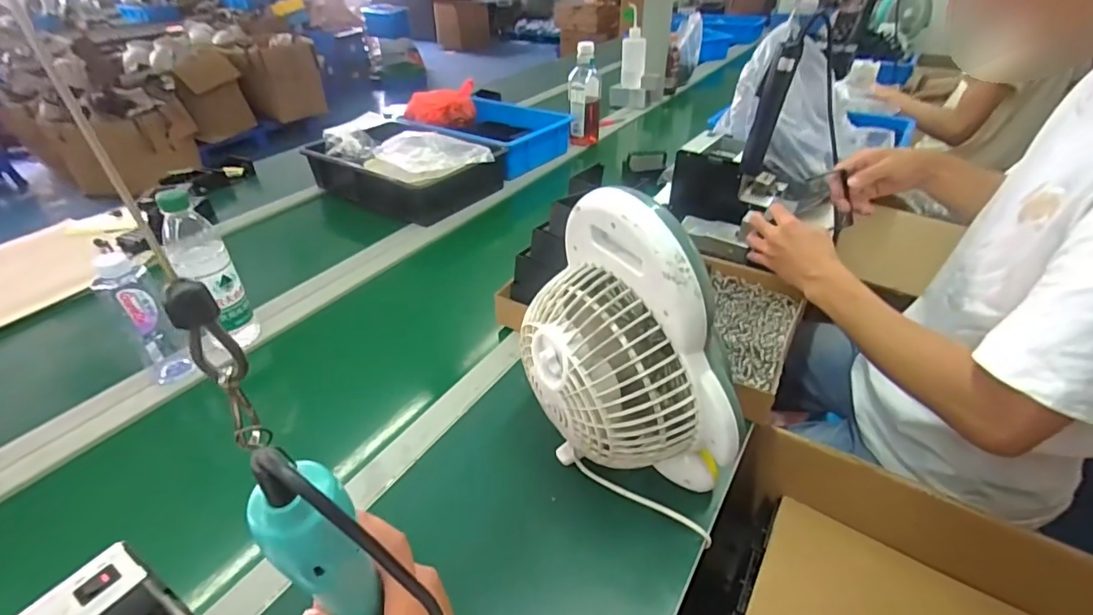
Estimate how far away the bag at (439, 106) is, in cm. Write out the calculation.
Opposite edges: (403, 115), (475, 107)
Physical size ≈ 19.5 cm
Apparent size = √((475 − 403)² + (115 − 107)²) = 72 px
Focal length ≈ 500 px
Distance from the camera = focal length × physical size ÷ apparent size = 500 × 19.5 ÷ 72 = 135.4 cm
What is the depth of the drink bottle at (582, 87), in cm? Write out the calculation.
Opposite edges: (584, 40), (584, 145)
Physical size ≈ 27.8 cm
Apparent size = 145 − 40 = 105 px
Distance from the camera = focal length × physical size ÷ apparent size = 500 × 27.8 ÷ 105 = 132.4 cm
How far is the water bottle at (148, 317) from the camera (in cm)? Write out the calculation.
Opposite edges: (101, 253), (187, 376)
Physical size ≈ 19.0 cm
Apparent size = √((187 − 101)² + (376 − 253)²) = 150 px
Distance from the camera = focal length × physical size ÷ apparent size = 500 × 19.0 ÷ 150 = 63.3 cm
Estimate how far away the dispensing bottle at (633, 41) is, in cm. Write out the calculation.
Opposite edges: (635, 5), (631, 89)
Physical size ≈ 26.7 cm
Apparent size = √((635 − 631)² + (89 − 5)²) = 84 px
Distance from the camera = focal length × physical size ÷ apparent size = 500 × 26.7 ÷ 84 = 158.9 cm
